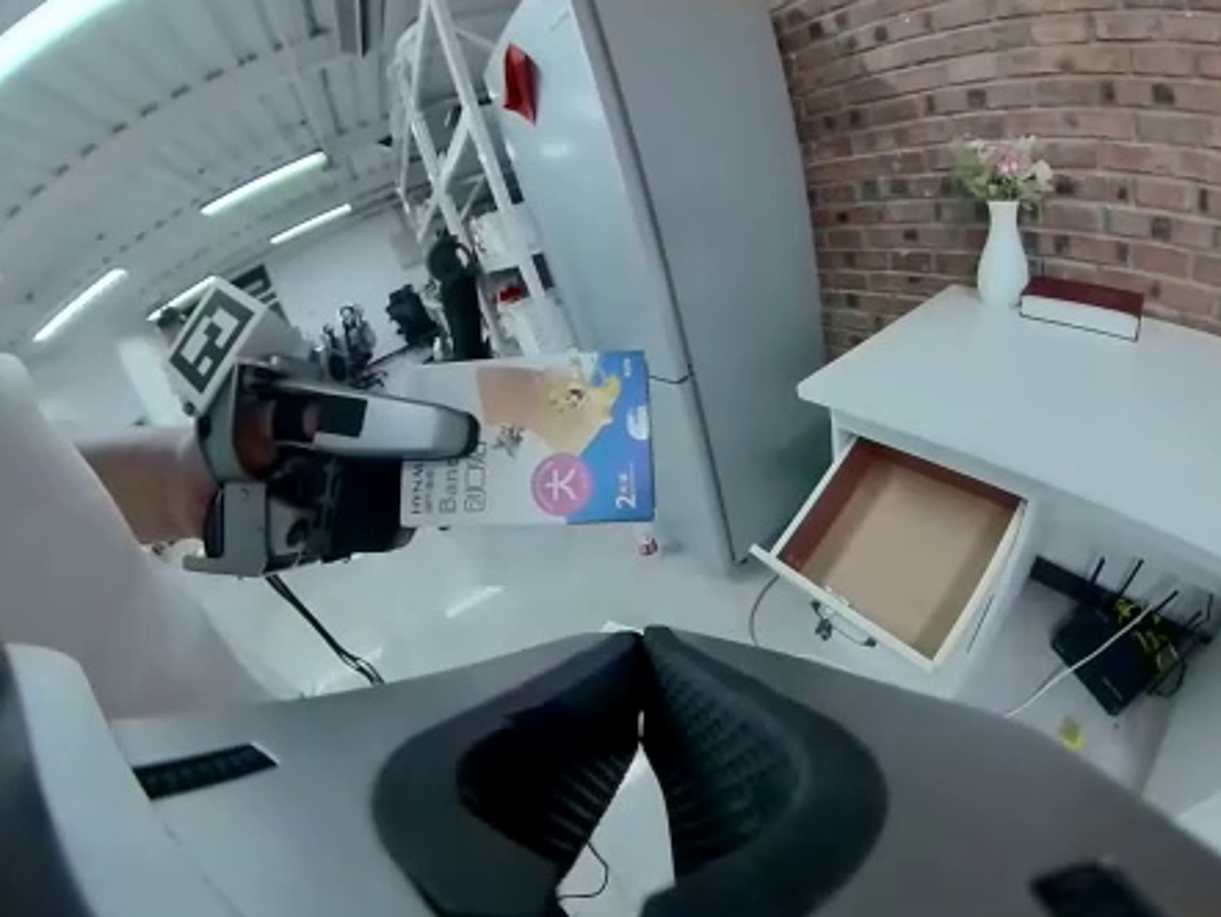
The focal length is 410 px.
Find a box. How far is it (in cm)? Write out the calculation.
Position in the image: (562, 451)
Edges: (521, 361), (528, 524)
Apparent size = √((528 − 521)² + (524 − 361)²) = 163 px
Real size ≈ 8.2 cm
Distance from the camera = focal length × real size ÷ apparent size = 410 × 8.2 ÷ 163 = 20.6 cm
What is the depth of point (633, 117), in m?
0.709
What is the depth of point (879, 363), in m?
0.651
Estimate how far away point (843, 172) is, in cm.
96.4
